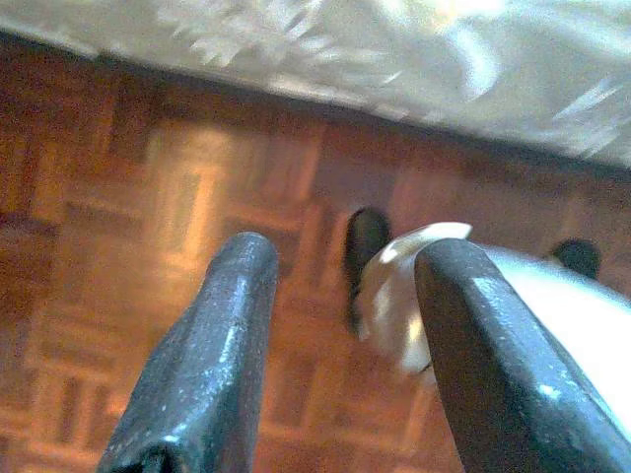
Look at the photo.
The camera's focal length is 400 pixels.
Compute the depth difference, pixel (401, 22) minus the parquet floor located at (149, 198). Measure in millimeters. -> -441 millimetres
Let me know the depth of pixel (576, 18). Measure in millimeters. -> 221 millimetres
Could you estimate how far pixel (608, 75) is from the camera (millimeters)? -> 244 millimetres
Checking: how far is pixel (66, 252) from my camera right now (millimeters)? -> 702 millimetres
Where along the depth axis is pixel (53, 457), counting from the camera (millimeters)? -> 752 millimetres
